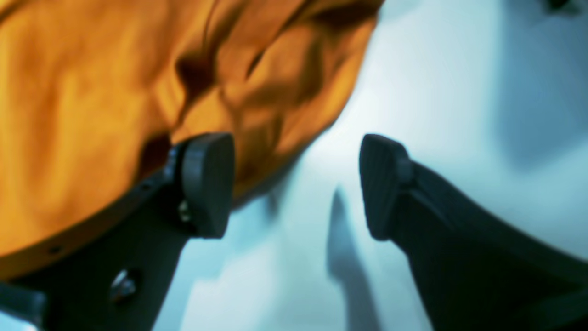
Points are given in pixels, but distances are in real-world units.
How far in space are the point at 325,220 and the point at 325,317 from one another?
0.05m

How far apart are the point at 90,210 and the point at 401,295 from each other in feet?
0.57

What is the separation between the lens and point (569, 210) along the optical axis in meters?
0.16

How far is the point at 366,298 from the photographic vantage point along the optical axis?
13.8 centimetres

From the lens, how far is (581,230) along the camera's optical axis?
0.15m

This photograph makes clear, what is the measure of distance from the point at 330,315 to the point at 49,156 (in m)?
0.18

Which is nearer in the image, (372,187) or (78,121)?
(372,187)

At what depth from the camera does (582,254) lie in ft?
0.49

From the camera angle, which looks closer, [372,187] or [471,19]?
[372,187]

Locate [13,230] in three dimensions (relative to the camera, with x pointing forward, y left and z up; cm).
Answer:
(13.0, 14.9, -3.4)

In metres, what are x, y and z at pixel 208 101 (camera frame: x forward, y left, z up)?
(0.149, 0.051, 0.038)

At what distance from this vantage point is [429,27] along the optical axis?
0.587 feet

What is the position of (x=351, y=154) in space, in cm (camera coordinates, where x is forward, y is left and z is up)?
(15.5, -3.5, 0.7)

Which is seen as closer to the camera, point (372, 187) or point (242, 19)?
point (372, 187)

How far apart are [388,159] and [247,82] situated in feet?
0.34

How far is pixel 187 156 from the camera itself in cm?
7.8

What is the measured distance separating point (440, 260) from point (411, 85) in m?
0.14

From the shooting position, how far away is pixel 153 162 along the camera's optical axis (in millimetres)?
144

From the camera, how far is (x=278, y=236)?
0.468ft

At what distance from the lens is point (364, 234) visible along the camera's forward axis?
0.15 meters
